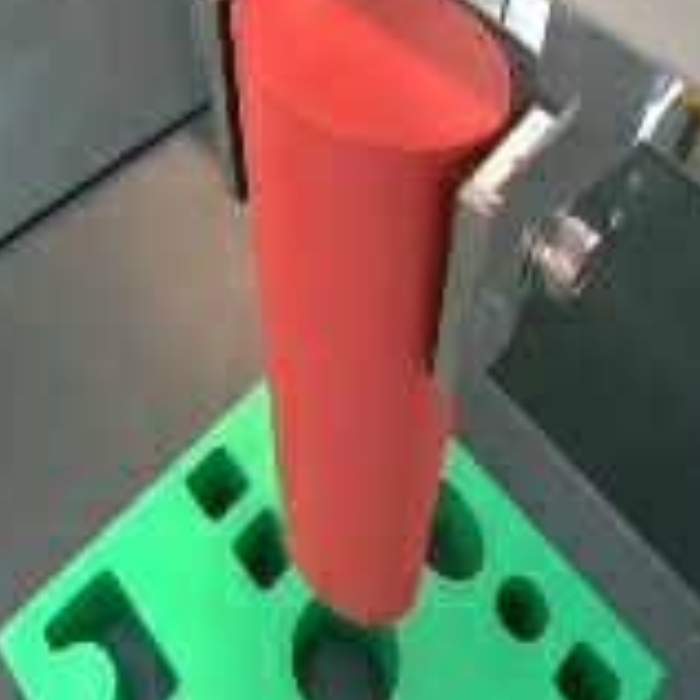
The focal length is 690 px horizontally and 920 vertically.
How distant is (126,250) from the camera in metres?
0.498

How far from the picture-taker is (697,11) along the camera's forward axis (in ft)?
0.233

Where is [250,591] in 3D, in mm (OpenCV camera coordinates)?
(-49, 90, 336)

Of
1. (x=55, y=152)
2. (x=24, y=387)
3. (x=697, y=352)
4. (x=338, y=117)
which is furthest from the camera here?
(x=55, y=152)

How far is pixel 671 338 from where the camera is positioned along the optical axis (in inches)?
14.93

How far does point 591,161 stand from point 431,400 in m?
0.056

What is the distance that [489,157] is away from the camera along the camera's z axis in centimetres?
11.7

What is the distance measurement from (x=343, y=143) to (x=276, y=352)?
5.2 cm

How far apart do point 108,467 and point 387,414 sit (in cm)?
31.0

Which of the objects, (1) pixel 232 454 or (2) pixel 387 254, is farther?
(1) pixel 232 454

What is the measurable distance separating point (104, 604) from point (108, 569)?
2.5 centimetres

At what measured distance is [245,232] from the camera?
1.699 ft

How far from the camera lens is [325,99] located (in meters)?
0.116

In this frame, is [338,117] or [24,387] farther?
[24,387]

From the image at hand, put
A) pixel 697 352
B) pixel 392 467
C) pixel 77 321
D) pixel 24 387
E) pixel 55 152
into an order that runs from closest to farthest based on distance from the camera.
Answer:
1. pixel 392 467
2. pixel 697 352
3. pixel 24 387
4. pixel 77 321
5. pixel 55 152

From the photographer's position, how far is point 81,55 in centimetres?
52.7

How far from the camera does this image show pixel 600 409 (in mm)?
422

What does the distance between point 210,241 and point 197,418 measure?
4.62 inches

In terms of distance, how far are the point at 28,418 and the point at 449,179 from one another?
383 millimetres

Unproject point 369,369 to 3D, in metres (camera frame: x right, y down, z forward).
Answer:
(0.004, 0.003, 0.143)

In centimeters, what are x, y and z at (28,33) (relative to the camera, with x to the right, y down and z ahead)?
(-23.8, -17.6, 50.7)

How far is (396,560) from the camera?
18.9 centimetres
